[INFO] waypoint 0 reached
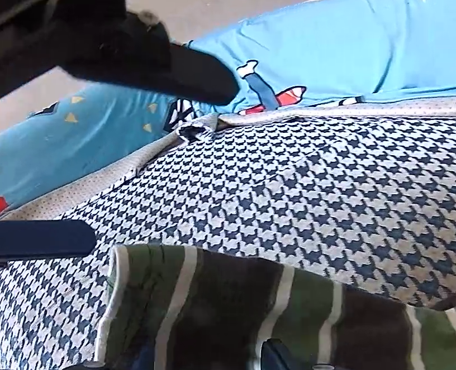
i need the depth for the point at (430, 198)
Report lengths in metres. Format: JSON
{"estimate_m": 0.312}

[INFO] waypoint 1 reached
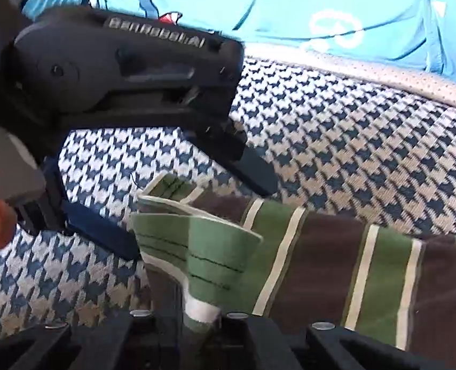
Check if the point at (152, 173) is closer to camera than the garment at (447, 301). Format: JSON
{"estimate": false}

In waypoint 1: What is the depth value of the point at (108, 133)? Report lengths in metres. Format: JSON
{"estimate_m": 0.398}

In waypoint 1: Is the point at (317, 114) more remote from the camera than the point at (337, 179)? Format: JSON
{"estimate": true}

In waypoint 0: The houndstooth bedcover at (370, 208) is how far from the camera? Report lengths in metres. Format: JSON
{"estimate_m": 0.337}

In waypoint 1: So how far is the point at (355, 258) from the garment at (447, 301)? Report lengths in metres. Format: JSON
{"estimate_m": 0.061}

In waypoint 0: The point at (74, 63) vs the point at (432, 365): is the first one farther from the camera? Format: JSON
{"estimate": false}

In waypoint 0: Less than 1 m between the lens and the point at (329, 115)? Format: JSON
{"estimate": true}

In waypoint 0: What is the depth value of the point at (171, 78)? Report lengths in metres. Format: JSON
{"estimate_m": 0.099}

